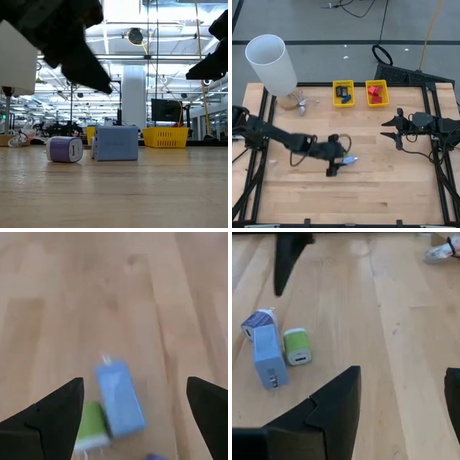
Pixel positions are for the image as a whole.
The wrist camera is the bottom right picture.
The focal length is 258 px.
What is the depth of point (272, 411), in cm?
26.8
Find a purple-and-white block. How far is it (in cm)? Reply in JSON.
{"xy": [258, 320], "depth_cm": 33.3}
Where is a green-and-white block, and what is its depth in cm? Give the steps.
Pixel: (298, 345)
Edge pixels: (294, 328), (300, 365)
Span in pixels = sqrt((300 - 294)^2 + (365 - 328)^2) = 37 px
Real span ≈ 4.6 cm
Depth = focal length * real span / span in pixels = 258 * 4.6 / 37 = 32.1 cm
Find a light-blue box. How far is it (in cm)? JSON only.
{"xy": [268, 359], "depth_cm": 26.5}
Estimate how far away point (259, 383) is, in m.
0.29
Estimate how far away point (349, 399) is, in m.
0.08
